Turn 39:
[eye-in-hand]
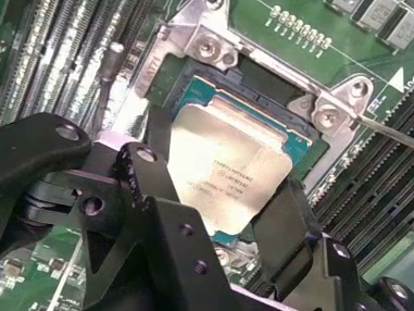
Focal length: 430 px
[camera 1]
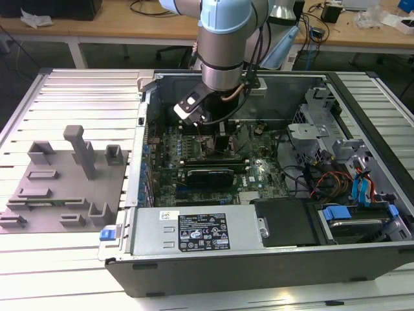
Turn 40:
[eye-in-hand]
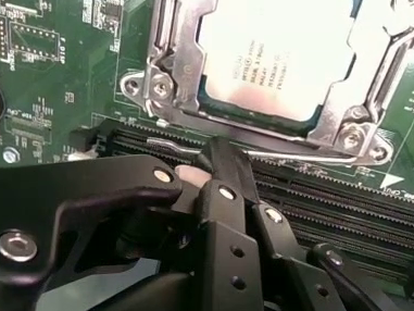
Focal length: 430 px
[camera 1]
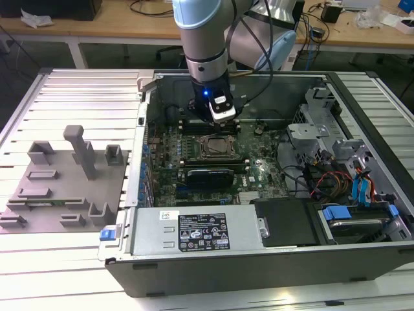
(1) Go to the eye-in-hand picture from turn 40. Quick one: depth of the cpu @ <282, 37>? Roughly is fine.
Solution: The z-distance from the camera to the cpu @ <282, 37> is 140 millimetres.
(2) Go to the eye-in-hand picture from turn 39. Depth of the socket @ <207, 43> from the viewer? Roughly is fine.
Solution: The socket @ <207, 43> appears at a camera distance of 134 millimetres.
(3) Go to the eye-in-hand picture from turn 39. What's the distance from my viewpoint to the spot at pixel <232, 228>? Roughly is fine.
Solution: The distance from the camera to the spot at pixel <232, 228> comes out to 157 millimetres.
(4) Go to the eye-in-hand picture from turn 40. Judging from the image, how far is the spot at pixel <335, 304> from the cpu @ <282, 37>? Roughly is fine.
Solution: The actual distance between the spot at pixel <335, 304> and the cpu @ <282, 37> is close to 85 millimetres.
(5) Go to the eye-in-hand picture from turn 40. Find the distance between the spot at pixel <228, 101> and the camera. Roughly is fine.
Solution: Along the camera's viewing axis, the spot at pixel <228, 101> is 154 millimetres out.
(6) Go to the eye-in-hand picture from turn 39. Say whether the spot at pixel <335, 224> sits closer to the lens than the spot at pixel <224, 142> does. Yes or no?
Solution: No
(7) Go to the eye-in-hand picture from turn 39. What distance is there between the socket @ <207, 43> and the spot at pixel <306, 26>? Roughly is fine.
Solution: In the real scene, the socket @ <207, 43> and the spot at pixel <306, 26> are separated by 32 millimetres, point to point.
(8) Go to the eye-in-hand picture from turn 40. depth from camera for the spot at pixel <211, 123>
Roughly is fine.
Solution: The camera is separated from the spot at pixel <211, 123> by 163 millimetres.
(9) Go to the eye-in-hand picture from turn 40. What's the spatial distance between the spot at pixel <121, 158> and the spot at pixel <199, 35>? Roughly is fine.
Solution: The vector from the spot at pixel <121, 158> to the spot at pixel <199, 35> has a length of 60 millimetres.
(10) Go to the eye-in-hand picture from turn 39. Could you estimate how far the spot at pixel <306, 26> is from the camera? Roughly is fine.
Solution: Judging by eye, the spot at pixel <306, 26> is 138 millimetres from the camera.
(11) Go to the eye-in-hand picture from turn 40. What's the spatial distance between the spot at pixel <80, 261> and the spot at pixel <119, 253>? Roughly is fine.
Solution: The spot at pixel <80, 261> and the spot at pixel <119, 253> are 12 millimetres apart.
